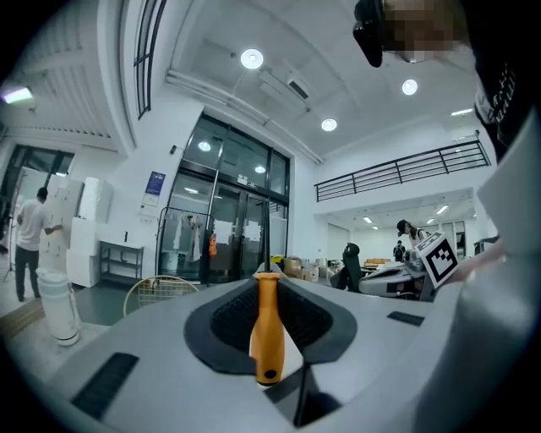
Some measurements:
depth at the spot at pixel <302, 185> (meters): 4.67
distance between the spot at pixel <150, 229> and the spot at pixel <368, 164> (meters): 6.24
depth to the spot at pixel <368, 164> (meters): 3.54
